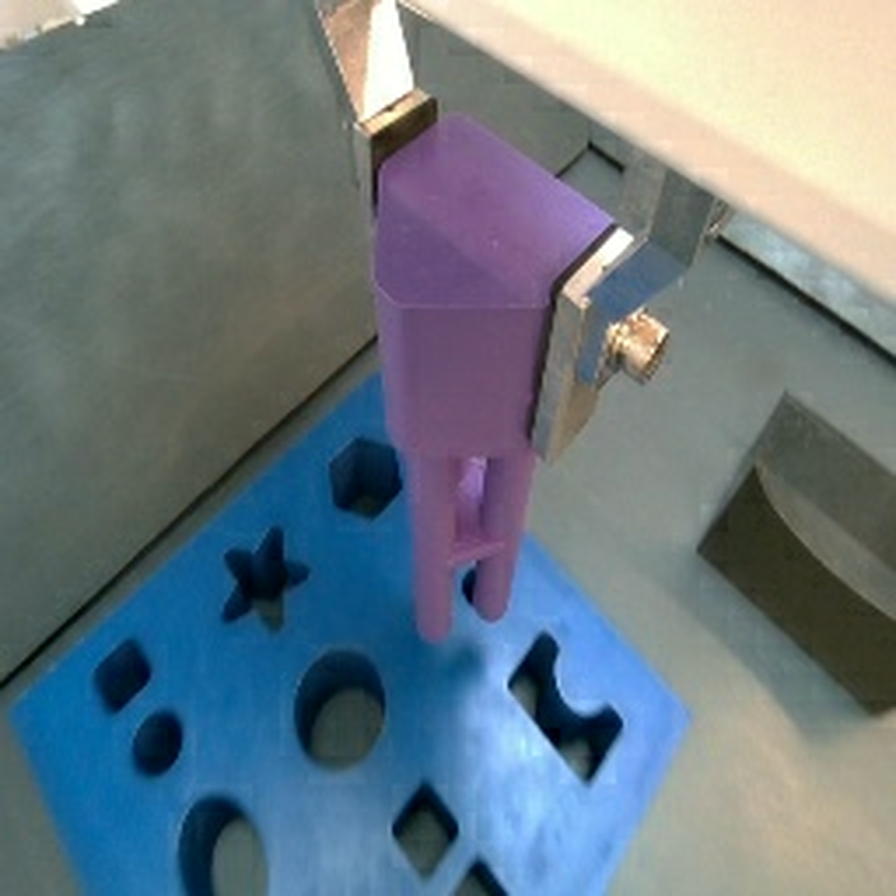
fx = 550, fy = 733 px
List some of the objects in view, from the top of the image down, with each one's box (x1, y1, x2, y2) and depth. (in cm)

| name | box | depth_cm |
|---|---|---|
| blue shape sorting board | [14, 382, 686, 896] | 24.7 |
| dark gray arch block | [700, 396, 896, 710] | 35.8 |

